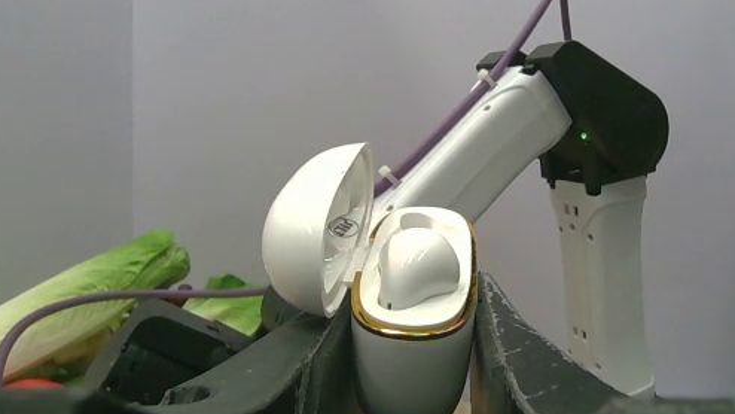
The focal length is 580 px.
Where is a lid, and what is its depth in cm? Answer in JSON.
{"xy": [317, 218], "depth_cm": 9.9}
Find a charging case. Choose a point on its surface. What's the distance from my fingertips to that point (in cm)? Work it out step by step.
Where the fingertips would meet: pixel (419, 290), depth ≈ 14.8 cm
Charging case: pixel (406, 271), depth ≈ 10.2 cm
Ahead = object depth − fingertip depth = 10.2 − 14.8 = -4.6 cm
Right of the fingertips ≈ 0.0 cm
Down from the fingertips ≈ -1.1 cm
Straight-line distance = √(ahead² + right² + down²) = √((-4.6)² + 0.0² + (-1.1)²) = 4.7 cm
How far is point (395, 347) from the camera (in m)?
0.10
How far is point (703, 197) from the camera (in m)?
0.75
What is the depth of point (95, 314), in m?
0.67
